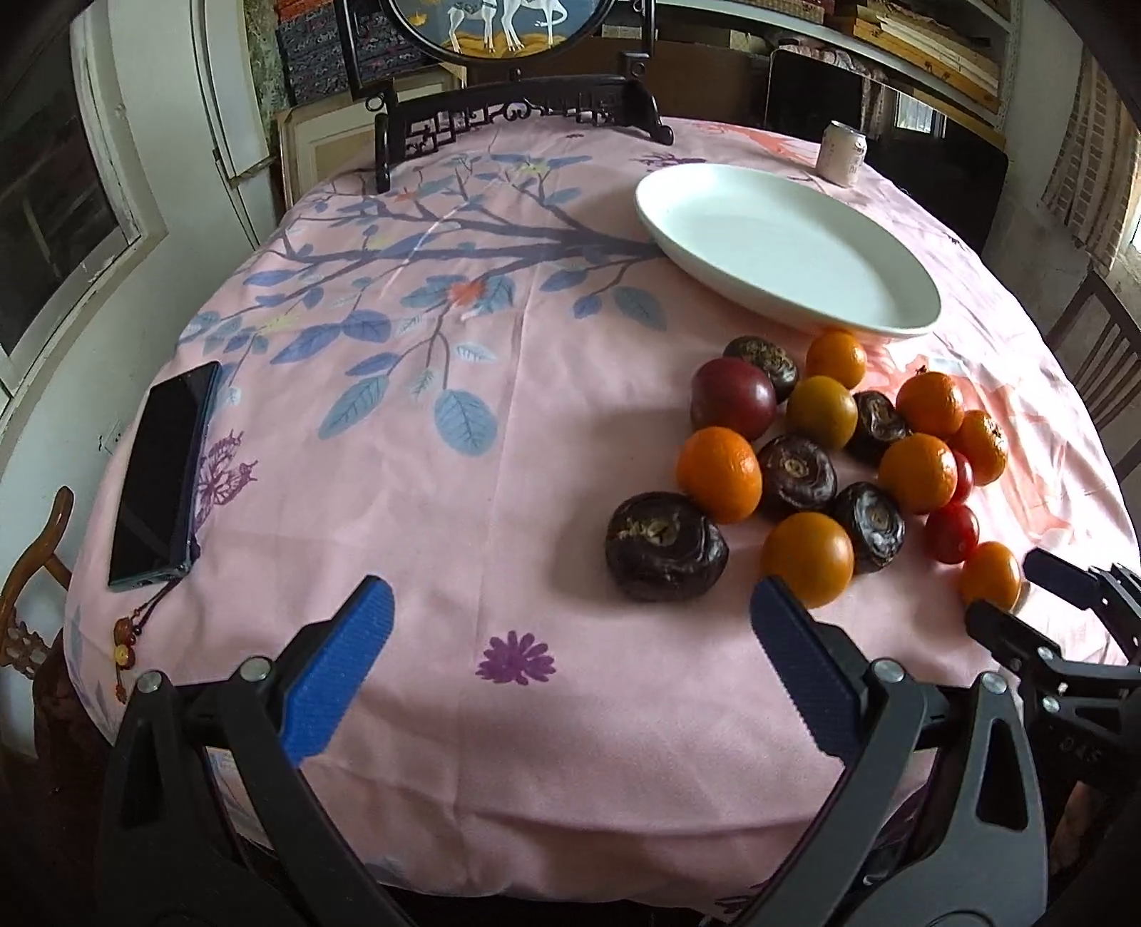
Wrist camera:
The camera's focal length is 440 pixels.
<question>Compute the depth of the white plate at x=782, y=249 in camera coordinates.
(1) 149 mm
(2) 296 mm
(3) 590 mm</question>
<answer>(2) 296 mm</answer>
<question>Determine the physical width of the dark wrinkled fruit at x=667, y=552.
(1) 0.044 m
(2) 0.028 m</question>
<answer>(1) 0.044 m</answer>
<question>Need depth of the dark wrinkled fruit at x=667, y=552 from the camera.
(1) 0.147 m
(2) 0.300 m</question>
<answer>(1) 0.147 m</answer>
